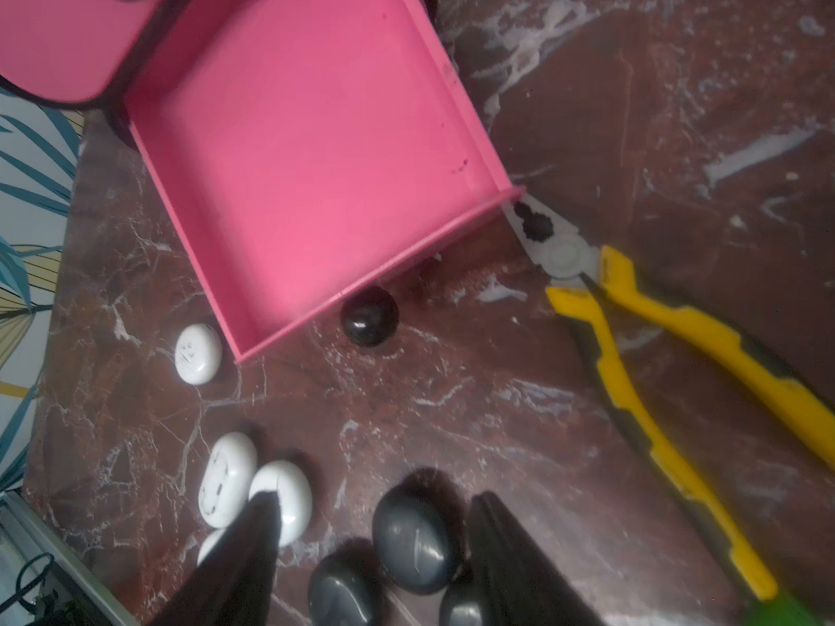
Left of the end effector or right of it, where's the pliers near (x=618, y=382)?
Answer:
right
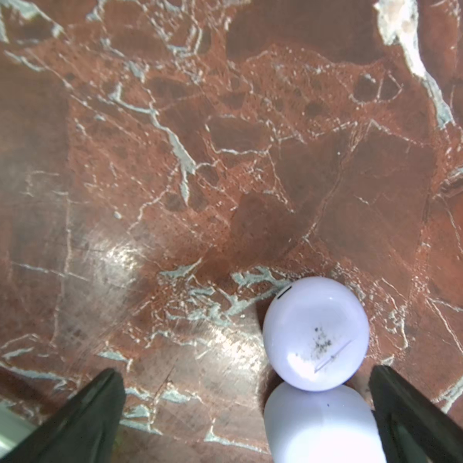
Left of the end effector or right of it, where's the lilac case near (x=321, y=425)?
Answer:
right
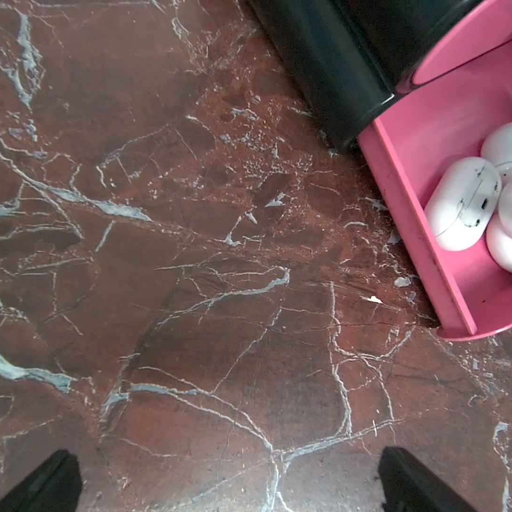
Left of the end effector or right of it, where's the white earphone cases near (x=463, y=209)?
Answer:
right
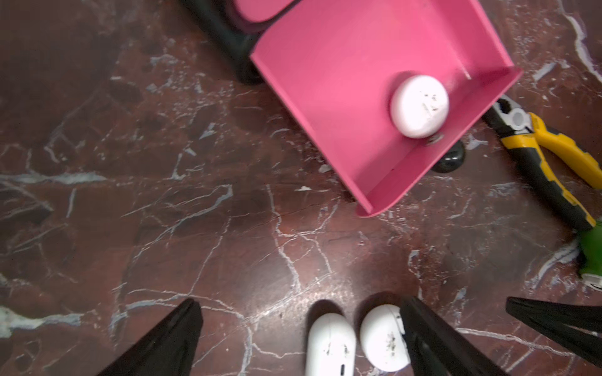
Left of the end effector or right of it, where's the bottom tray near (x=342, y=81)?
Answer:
right
